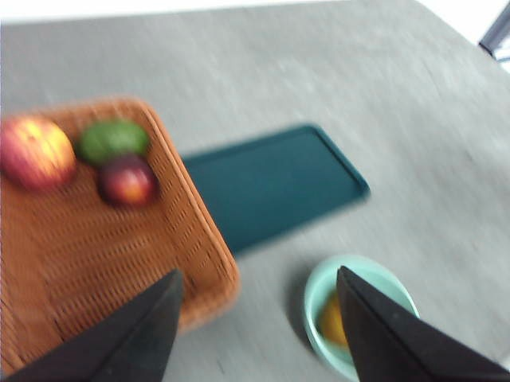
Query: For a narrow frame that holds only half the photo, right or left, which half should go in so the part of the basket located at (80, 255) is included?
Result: left
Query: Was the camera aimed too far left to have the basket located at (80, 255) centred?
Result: no
